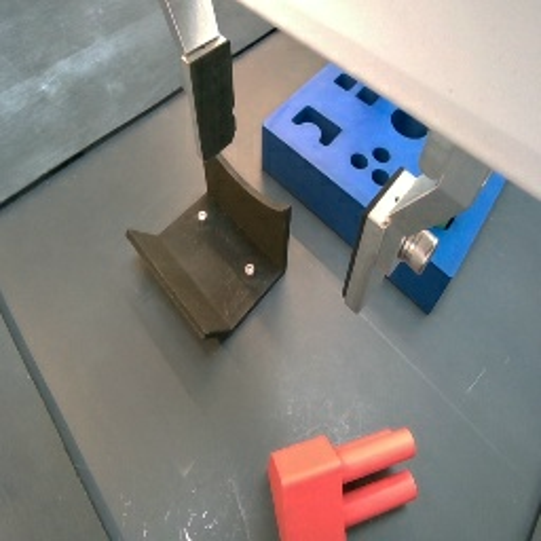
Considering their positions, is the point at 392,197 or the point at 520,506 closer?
the point at 392,197

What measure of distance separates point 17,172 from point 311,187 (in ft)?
1.120

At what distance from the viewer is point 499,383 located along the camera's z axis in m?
0.295

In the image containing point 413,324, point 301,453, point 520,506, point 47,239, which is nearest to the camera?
point 301,453

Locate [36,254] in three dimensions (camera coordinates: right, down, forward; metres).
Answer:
(-0.246, -0.013, 0.353)

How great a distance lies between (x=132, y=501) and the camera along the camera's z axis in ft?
0.829

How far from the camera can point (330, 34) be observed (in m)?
0.075

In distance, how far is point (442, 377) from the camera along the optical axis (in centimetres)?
29.7

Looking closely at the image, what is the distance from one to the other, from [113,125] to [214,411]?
12.47 inches

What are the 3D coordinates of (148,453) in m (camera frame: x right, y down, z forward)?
(-0.094, 0.112, 0.268)

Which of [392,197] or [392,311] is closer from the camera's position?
[392,197]

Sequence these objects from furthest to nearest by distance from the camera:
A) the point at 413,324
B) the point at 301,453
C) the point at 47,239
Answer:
1. the point at 47,239
2. the point at 413,324
3. the point at 301,453

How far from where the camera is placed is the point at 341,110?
1.255 feet

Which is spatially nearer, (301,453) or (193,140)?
(301,453)

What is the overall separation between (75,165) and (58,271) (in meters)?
0.123

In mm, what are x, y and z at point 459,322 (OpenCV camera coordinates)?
(192, 38, 321)

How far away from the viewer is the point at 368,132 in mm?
367

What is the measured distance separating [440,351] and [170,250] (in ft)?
0.912

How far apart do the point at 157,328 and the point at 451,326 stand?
0.935ft

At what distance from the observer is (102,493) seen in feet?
0.837

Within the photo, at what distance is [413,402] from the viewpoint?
0.287 meters

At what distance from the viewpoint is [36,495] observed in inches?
8.95

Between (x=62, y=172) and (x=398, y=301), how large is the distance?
0.410 m
